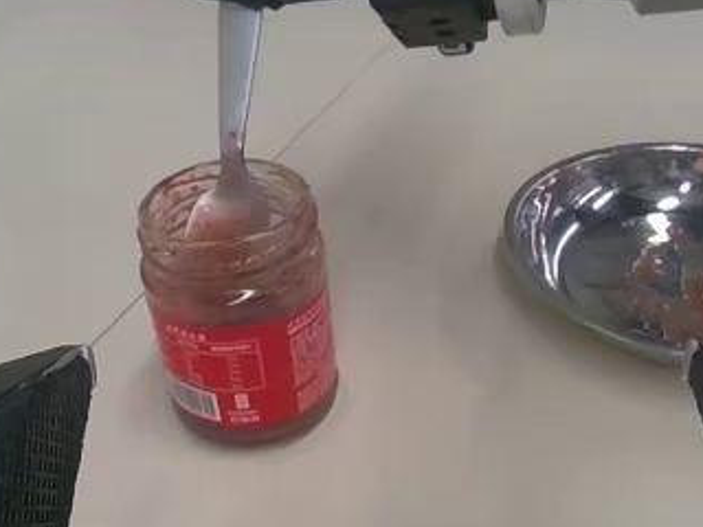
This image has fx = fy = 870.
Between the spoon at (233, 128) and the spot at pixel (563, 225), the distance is 16 cm.
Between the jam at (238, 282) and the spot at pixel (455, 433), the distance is 9 cm.
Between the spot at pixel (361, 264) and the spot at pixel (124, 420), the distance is 12 cm.
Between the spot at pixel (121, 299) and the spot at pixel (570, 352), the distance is 18 cm.
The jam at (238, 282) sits 27 cm from the camera.
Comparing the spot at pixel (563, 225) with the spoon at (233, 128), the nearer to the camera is the spoon at (233, 128).
